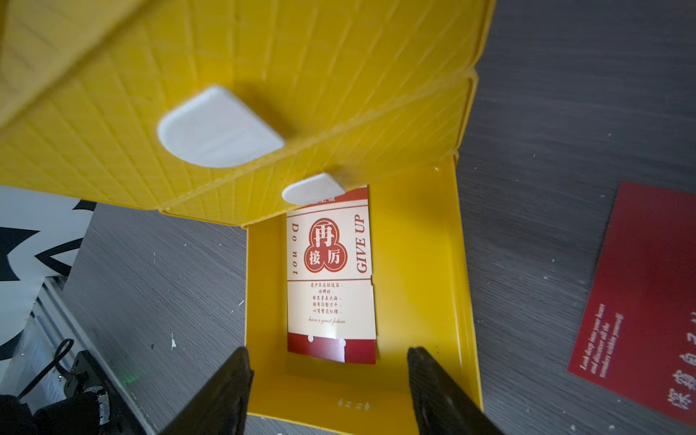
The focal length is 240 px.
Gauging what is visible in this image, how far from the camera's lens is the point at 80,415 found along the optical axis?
0.33 m

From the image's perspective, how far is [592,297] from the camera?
0.586ft

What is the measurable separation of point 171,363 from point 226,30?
0.41m

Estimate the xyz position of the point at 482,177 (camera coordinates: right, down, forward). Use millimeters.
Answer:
(133, -36, 220)

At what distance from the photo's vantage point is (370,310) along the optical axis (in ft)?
0.78

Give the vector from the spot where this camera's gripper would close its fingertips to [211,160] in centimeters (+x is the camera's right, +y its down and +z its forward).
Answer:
(-4.9, -7.2, 0.0)

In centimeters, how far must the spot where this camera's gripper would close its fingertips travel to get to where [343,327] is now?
15.8

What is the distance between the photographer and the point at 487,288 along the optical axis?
8.11 inches

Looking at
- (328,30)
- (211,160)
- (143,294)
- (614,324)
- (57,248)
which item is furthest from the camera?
(57,248)

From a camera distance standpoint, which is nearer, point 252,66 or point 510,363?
point 252,66

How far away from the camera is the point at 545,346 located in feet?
0.61

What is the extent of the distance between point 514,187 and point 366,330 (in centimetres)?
17.9

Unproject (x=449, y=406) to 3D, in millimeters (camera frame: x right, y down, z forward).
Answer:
(30, 46, 64)

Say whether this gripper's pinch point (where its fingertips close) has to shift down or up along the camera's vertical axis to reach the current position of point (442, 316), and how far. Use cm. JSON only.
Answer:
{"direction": "down", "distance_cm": 2.9}

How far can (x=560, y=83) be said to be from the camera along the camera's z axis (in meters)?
0.21

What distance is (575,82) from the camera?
0.669 ft

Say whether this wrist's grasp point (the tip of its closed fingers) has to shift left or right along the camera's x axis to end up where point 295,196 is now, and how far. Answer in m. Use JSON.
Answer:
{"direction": "left", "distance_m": 0.027}

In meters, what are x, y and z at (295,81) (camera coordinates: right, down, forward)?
(-0.013, -0.042, 0.079)

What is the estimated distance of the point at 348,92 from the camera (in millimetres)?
89

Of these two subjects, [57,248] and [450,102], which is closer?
[450,102]

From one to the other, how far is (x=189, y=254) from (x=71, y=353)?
1.034 ft

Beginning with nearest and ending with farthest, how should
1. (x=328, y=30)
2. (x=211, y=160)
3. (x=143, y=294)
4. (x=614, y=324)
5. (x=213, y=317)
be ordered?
(x=328, y=30), (x=211, y=160), (x=614, y=324), (x=213, y=317), (x=143, y=294)

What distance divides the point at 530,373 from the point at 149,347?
459mm

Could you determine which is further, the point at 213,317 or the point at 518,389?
the point at 213,317

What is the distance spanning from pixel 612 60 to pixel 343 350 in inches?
12.86

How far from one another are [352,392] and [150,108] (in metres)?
0.24

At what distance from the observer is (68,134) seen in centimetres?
8.0
